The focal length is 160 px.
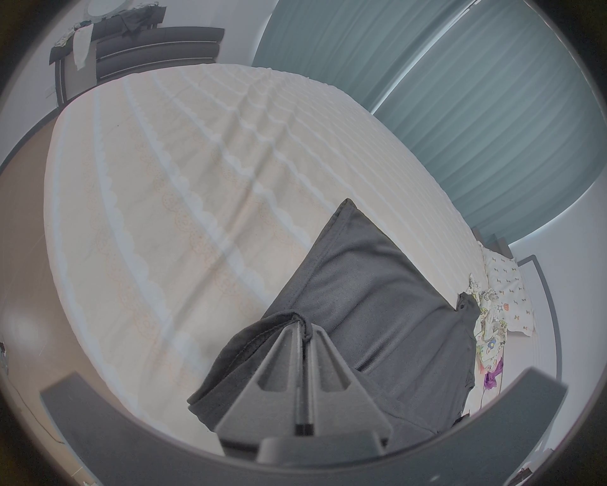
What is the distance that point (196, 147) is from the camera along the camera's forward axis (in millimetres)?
174

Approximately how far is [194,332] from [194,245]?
74 millimetres

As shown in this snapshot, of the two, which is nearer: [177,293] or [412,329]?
[177,293]

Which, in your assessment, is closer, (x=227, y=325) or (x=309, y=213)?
(x=227, y=325)

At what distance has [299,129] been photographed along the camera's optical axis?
0.305 metres

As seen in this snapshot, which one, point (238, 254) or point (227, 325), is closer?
point (227, 325)

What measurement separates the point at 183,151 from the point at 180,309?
0.615 ft

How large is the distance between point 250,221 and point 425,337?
0.314 meters

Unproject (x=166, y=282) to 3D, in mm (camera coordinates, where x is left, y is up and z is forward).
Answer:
(111, -32, 107)

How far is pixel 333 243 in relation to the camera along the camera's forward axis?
0.194 metres

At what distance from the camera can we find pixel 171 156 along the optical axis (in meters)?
0.153

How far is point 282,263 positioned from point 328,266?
2.04 inches

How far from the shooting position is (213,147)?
0.607 feet

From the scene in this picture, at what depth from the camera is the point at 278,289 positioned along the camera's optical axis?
0.490 ft

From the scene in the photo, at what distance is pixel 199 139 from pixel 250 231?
0.535ft

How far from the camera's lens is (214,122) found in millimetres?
207

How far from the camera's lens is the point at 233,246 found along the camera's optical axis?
0.147 metres

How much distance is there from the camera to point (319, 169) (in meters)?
0.265

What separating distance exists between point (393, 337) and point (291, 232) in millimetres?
184

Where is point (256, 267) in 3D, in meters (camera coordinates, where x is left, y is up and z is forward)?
(0.043, -0.023, 0.148)

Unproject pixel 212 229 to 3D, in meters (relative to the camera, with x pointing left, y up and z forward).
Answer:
(0.086, 0.013, 0.144)

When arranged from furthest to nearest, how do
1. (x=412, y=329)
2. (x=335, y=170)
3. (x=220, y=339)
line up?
(x=335, y=170) > (x=412, y=329) > (x=220, y=339)

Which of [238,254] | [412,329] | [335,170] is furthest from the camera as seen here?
[335,170]
